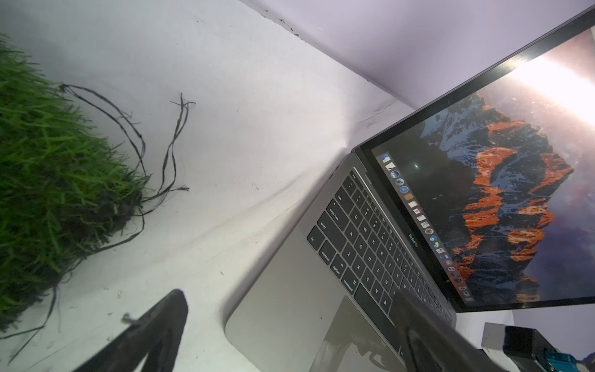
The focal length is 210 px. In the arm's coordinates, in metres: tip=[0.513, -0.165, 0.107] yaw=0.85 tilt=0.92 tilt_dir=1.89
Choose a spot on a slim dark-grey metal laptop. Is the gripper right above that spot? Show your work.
Slim dark-grey metal laptop: pixel (289, 306)
Spot straight below the gripper: (233, 280)
Gap right in the picture ≈ 0.050 m
Gap up in the picture ≈ -0.022 m
Picture right, in the arm's axes = (cos(yaw), sin(yaw)) = (cos(0.85), sin(0.85)) = (0.660, 0.751)
Picture up, in the arm's axes = (-sin(yaw), cos(yaw)) = (-0.751, 0.660)
Move = gap right × picture right + gap up × picture up = 0.050 × (0.660, 0.751) + (-0.022) × (-0.751, 0.660) = (0.050, 0.023) m
New position = tip + move = (0.513, -0.165) + (0.050, 0.023) = (0.563, -0.142) m
Length of the move = √(0.050² + 0.023²) = 0.055 m
Lined up (within 0.02 m)? 0.055 ≥ 0.02, so no
